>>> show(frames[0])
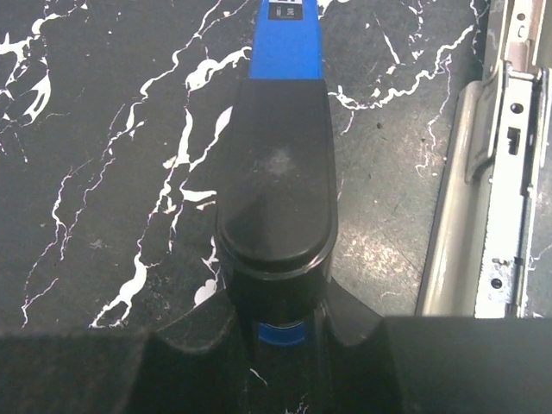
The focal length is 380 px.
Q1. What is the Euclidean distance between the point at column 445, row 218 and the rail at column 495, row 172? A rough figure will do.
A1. about 3 centimeters

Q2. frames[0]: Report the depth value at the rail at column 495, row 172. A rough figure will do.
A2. about 14 centimeters

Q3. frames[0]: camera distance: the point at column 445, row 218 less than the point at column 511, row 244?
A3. no

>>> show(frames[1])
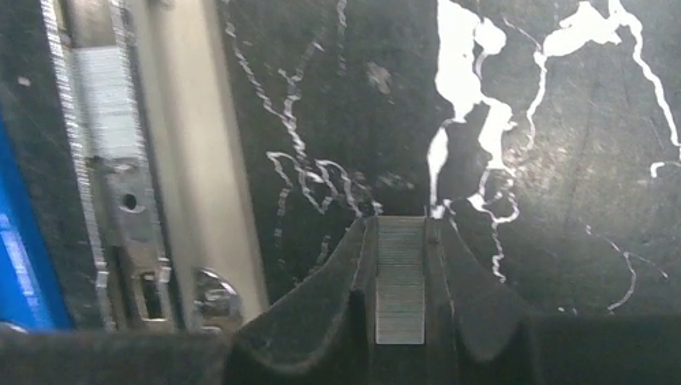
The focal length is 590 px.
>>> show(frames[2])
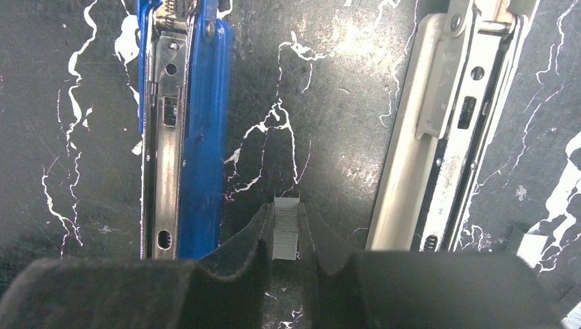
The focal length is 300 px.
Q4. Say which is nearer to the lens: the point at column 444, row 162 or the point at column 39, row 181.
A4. the point at column 444, row 162

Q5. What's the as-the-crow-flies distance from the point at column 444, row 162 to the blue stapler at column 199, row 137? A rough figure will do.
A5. about 10 centimeters

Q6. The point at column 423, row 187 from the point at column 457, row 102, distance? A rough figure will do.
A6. about 4 centimeters

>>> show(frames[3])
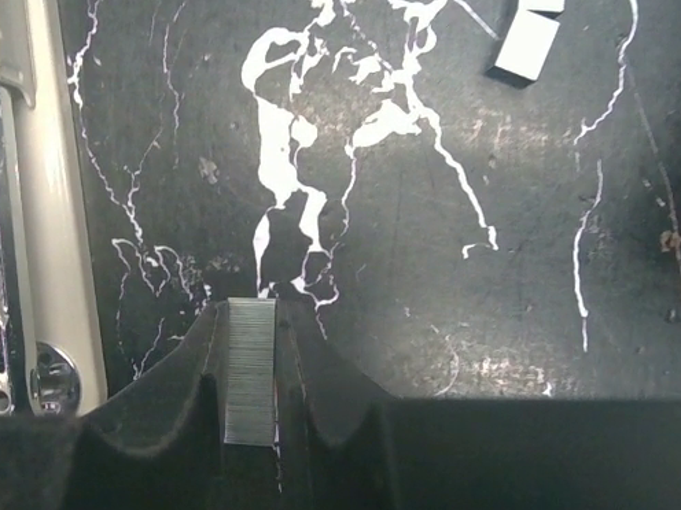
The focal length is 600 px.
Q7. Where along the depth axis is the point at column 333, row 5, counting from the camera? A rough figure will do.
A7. about 17 centimeters

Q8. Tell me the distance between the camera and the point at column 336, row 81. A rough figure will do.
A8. about 17 centimeters

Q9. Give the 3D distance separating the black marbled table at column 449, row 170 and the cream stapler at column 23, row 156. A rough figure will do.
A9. about 12 centimeters

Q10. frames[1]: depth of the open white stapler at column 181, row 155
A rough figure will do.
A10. about 16 centimeters

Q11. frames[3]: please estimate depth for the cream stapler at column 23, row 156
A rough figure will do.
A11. about 15 centimeters

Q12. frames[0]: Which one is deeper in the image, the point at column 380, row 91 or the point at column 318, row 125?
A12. the point at column 380, row 91

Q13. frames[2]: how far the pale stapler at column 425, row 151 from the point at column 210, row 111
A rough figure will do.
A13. about 9 centimeters

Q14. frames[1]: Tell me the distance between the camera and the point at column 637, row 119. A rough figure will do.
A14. about 15 centimeters

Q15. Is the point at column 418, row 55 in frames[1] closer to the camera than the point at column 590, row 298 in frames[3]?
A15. yes

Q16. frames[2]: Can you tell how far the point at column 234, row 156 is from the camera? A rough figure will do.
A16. about 14 centimeters

